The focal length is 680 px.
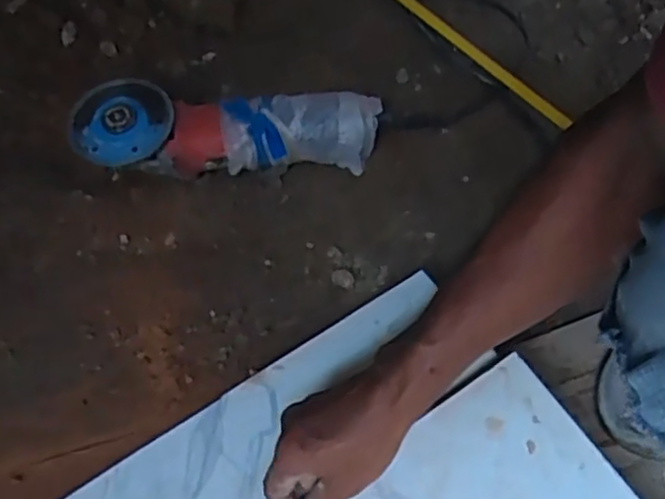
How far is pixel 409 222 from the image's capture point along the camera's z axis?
663mm

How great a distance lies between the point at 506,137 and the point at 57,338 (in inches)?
18.19

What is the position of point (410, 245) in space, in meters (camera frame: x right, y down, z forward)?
(0.077, -0.005, 0.655)

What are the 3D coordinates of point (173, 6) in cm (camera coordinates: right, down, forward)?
(-18.1, -28.0, 79.0)

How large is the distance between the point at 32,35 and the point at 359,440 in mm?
614

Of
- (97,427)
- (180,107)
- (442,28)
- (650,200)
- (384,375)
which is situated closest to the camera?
(650,200)

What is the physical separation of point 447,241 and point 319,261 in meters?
0.125

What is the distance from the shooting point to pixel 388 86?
0.740m

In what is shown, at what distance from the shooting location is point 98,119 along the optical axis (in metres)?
0.650

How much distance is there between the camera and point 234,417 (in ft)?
1.852

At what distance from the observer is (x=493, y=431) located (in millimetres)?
498

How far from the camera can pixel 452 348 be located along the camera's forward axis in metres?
0.426

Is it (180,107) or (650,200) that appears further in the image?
(180,107)

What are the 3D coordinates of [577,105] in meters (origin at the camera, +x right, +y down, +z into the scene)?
(0.274, -0.162, 0.724)

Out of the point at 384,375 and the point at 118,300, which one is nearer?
the point at 384,375

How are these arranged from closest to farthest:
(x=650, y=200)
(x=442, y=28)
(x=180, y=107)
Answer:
1. (x=650, y=200)
2. (x=180, y=107)
3. (x=442, y=28)

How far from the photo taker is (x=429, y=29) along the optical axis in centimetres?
76.6

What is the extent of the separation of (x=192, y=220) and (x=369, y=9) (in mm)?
324

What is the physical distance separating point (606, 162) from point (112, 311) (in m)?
0.452

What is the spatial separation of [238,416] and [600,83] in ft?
1.751

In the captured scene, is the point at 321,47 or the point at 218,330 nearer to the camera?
the point at 218,330

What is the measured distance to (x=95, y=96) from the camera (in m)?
0.668

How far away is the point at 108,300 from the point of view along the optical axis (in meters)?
0.650
